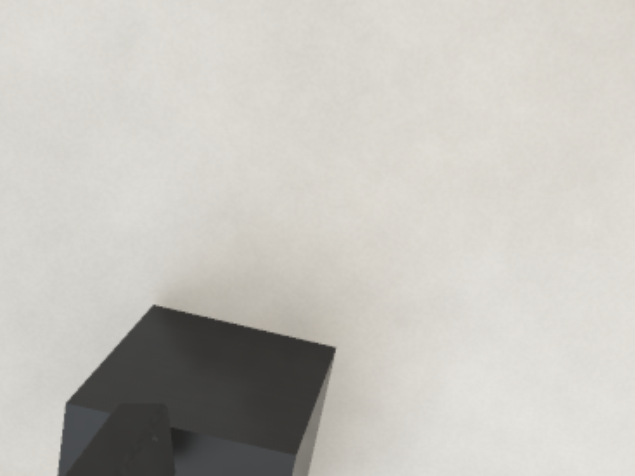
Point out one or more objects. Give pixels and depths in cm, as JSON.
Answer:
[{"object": "cube", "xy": [217, 454], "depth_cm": 13.7}]

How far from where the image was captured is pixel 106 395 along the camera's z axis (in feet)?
0.46

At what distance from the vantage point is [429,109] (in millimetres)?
147

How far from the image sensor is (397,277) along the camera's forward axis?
159mm

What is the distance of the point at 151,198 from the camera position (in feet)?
0.53
